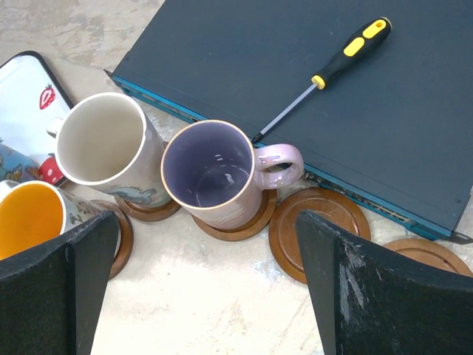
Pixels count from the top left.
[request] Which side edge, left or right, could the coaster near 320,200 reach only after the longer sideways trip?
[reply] left
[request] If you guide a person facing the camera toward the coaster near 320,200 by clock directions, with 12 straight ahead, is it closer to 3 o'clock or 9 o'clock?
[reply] 9 o'clock
